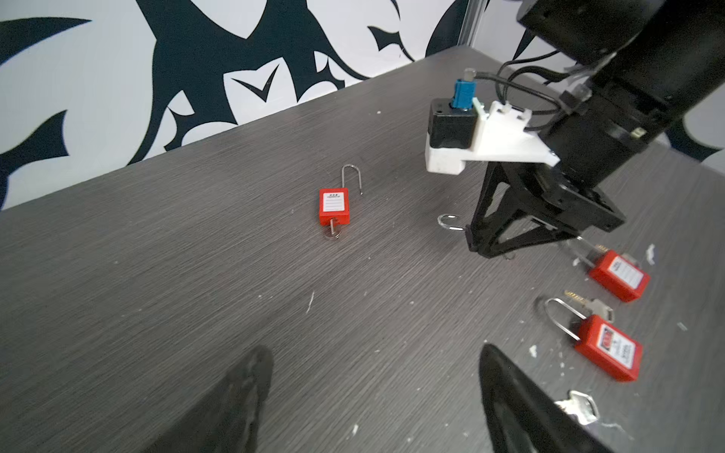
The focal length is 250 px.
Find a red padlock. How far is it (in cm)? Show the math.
Pixel: (613, 351)
Opposite edges: (581, 354), (604, 320)
Size in pixels = sqrt((604 - 581)^2 + (354 - 320)^2) = 41 px
Actual size ≈ 4.1 cm
Depth = focal length * actual size / size in pixels = 250 * 4.1 / 41 = 25.0 cm
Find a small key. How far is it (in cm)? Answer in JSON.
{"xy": [595, 305], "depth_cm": 29.5}
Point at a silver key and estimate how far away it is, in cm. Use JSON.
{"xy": [580, 406], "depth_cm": 23.9}
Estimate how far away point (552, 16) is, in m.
0.145
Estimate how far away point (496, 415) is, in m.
0.083
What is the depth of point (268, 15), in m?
0.406
